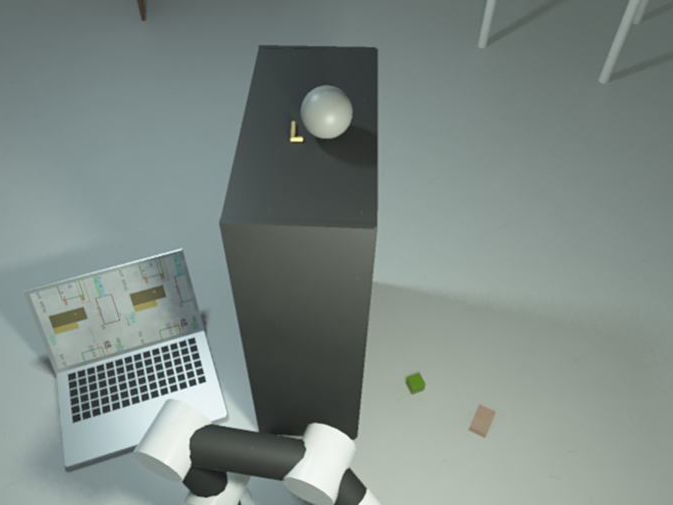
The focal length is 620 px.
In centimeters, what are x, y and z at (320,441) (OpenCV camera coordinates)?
(-2.2, 26.6, 88.2)

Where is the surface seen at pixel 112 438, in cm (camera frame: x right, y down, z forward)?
(-42.0, 34.9, 114.9)

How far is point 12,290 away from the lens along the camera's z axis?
138.0 centimetres

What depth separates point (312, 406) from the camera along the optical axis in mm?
1075

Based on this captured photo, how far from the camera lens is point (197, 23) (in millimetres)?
2119

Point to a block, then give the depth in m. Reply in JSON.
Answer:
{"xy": [415, 383], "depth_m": 1.221}

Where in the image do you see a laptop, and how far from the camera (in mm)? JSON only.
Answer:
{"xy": [124, 352], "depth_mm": 1265}

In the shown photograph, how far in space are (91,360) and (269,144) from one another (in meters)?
0.697

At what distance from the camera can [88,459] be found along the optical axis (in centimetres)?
112.2

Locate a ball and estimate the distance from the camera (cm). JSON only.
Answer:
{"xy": [326, 111], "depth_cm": 77.7}

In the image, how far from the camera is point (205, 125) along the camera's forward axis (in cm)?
176.4

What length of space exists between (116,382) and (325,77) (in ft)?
2.411

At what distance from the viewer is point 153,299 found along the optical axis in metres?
1.247

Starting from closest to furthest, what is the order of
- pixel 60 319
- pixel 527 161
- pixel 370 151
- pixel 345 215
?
pixel 345 215
pixel 370 151
pixel 60 319
pixel 527 161

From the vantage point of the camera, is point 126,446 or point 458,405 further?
point 458,405

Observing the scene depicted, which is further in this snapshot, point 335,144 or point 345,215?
point 335,144

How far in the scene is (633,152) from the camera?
1.703 m

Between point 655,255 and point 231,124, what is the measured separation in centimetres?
113.0

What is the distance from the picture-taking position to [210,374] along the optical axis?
1240 mm

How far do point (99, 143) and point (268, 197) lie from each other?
3.748 ft
